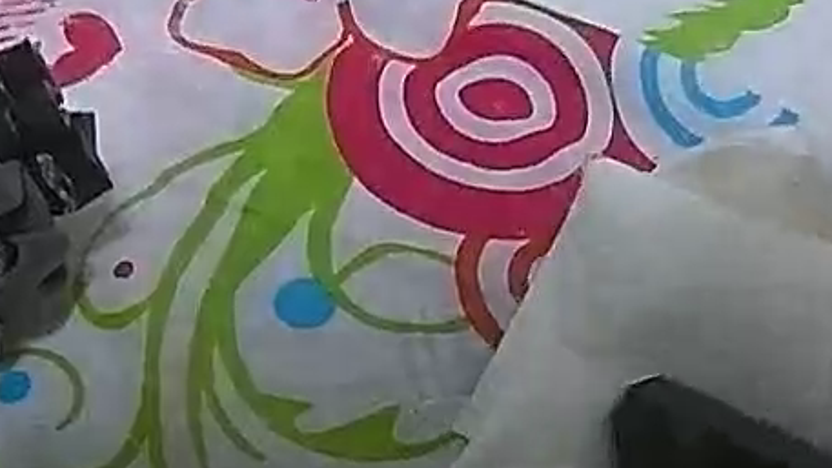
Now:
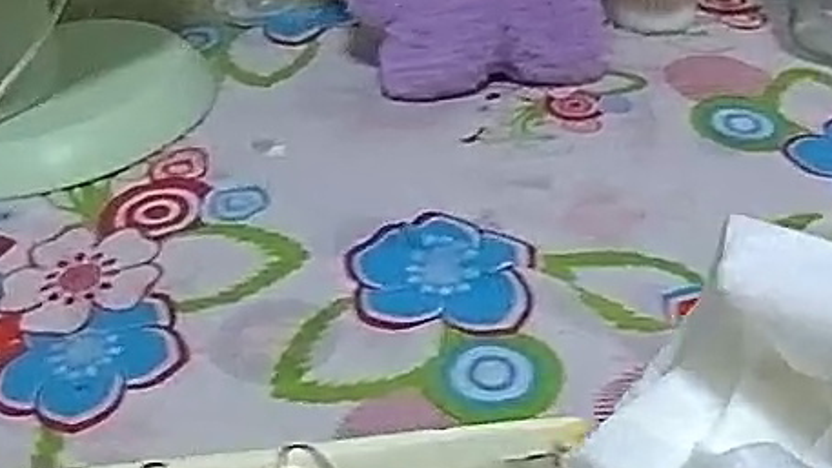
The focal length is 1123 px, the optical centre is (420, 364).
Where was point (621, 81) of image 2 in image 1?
out of view
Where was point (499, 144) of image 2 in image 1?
out of view
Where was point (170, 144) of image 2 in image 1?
out of view
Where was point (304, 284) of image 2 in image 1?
out of view
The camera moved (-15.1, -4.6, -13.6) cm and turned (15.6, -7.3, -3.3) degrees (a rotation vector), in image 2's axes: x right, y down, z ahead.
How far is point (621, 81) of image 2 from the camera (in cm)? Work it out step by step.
Match in image 1: out of view, so can't triangulate
Depth ≈ 56.6 cm
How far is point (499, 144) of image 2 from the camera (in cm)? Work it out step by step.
Match in image 1: out of view, so can't triangulate
Depth ≈ 51.7 cm
